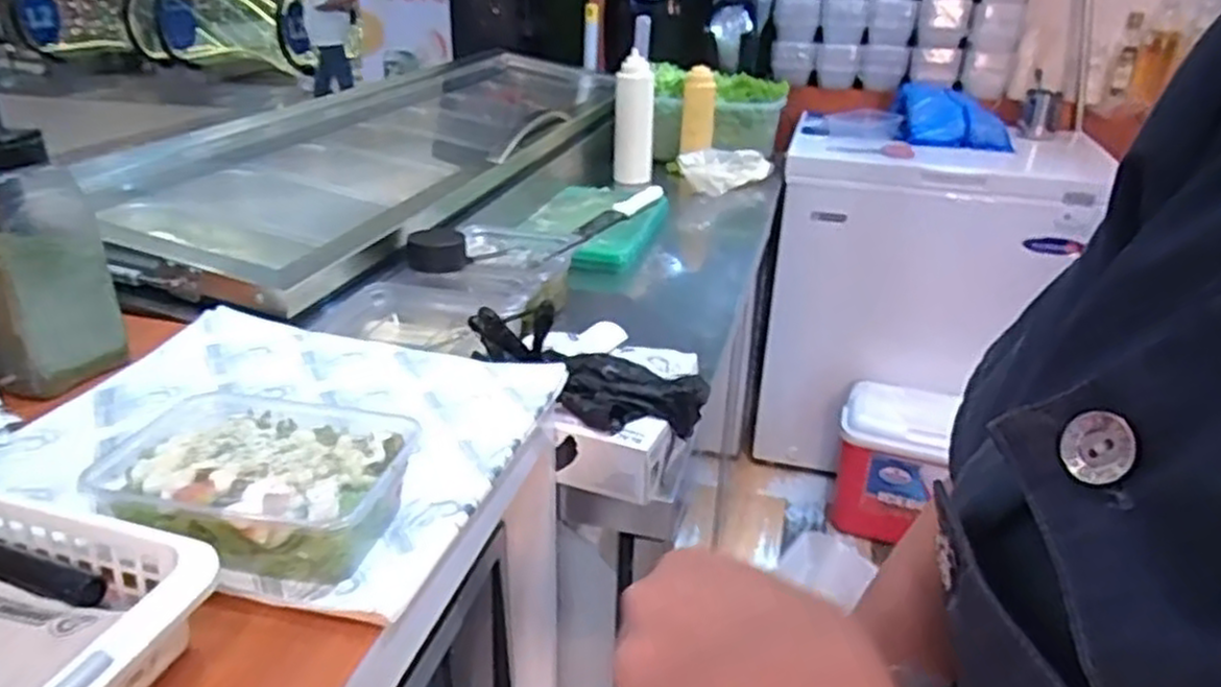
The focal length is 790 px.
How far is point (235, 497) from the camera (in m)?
0.46
